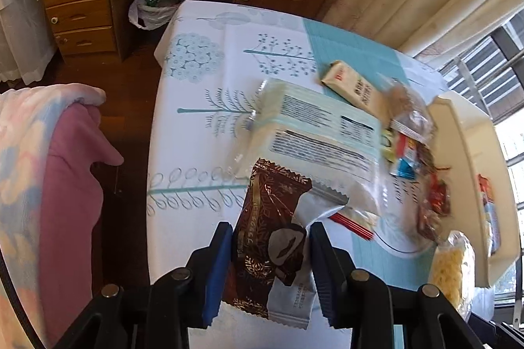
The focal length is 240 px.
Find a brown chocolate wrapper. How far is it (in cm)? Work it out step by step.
Position in the image: (269, 243)
Endpoints: (234, 230), (303, 250)
Apparent span = √((303 − 234)² + (250 − 230)²) = 72 px
Actual span ≈ 3.6 cm
Distance from the camera = focal length × actual span ÷ apparent span = 240 × 3.6 ÷ 72 = 12.0 cm
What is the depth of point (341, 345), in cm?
20.0
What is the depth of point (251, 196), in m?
0.12
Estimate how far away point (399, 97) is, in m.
0.30
